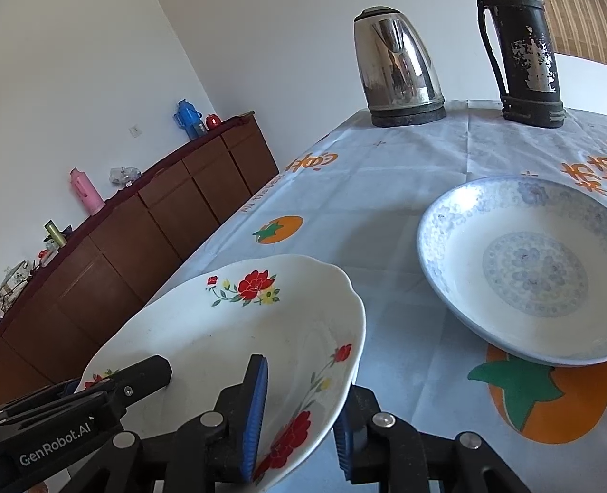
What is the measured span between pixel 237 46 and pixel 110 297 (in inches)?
81.01

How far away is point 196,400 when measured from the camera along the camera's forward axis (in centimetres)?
13.5

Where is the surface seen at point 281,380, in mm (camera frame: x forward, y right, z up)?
(129, -10, -64)

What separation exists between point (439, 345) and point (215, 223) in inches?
82.73

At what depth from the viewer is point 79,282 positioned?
1.31m

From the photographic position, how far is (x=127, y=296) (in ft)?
5.15

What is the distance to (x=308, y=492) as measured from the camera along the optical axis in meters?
0.10

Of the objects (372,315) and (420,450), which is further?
(372,315)

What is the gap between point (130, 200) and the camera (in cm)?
155.7

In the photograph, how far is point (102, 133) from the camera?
5.540ft

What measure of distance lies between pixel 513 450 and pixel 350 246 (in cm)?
19.8

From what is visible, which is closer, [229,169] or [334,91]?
[334,91]

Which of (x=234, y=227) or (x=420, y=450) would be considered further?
(x=234, y=227)

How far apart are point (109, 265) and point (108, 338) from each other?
0.46m

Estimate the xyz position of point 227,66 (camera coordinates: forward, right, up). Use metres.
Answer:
(2.070, -0.609, 1.546)

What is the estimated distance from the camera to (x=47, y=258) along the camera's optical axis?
126.3 centimetres

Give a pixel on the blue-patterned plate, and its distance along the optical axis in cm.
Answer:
(538, 270), 15.3 cm

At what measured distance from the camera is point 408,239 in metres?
0.23
